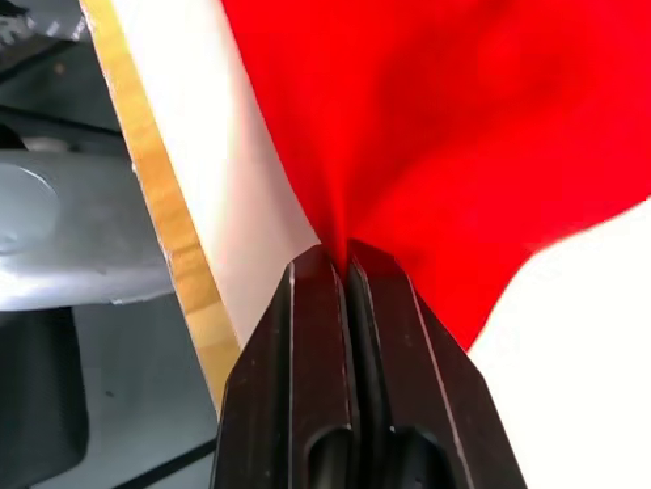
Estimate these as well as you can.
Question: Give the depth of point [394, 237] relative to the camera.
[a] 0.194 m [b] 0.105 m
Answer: b

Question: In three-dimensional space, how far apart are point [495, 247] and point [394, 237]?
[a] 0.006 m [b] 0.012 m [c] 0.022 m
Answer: c

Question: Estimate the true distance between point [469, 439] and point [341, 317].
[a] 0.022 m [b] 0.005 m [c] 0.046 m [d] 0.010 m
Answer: a

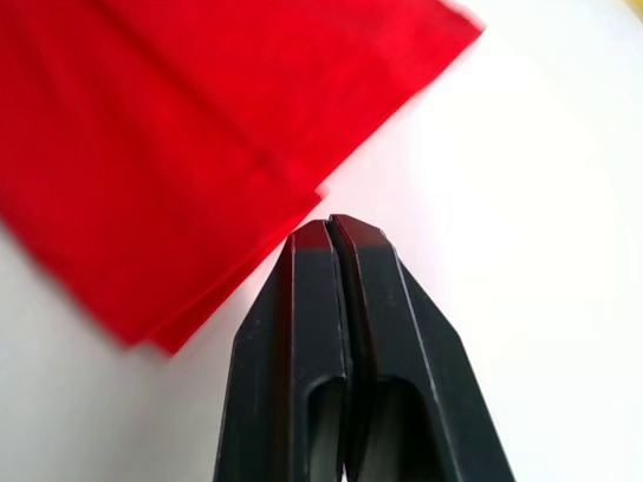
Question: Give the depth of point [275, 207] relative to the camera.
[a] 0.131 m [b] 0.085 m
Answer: a

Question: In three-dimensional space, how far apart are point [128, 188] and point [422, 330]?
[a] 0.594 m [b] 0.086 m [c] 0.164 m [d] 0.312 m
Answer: b

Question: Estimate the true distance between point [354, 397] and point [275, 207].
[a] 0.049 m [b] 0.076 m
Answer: b

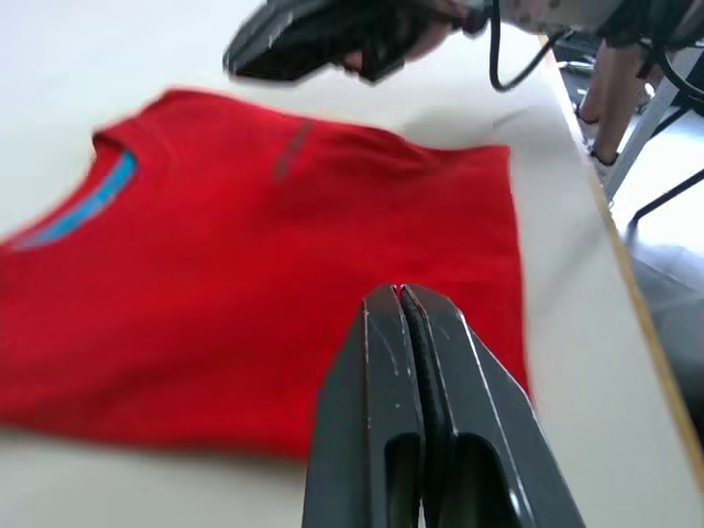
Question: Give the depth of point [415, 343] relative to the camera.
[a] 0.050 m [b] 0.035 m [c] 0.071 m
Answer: c

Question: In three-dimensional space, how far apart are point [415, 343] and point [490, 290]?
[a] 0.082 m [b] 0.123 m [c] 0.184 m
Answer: b

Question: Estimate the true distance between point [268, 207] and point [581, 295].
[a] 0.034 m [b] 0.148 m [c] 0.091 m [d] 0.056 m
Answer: b

